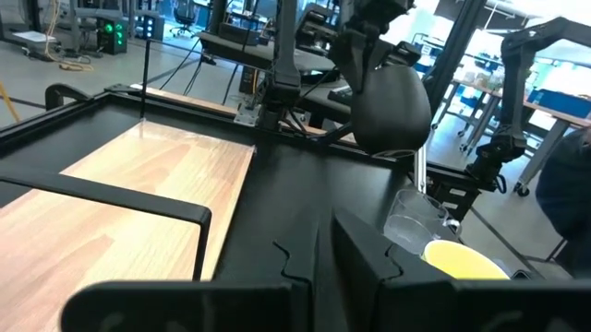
The photo places the surface at 355,93 at a depth of 39.5 cm.
Subtracting the depth of the surface at 95,173 from that of the surface at 20,20 gives 327.6 cm.
The surface at 174,96 is at a depth of 78.1 cm.
The surface at 420,137 lies at roughly 37.4 cm from the camera.
The camera sees the surface at 431,181 at a depth of 81.9 cm.
From where the picture was taken, the surface at 538,267 is about 222.2 cm away.
The Euclidean distance from the surface at 431,181 to the surface at 95,173 measures 76.7 cm.
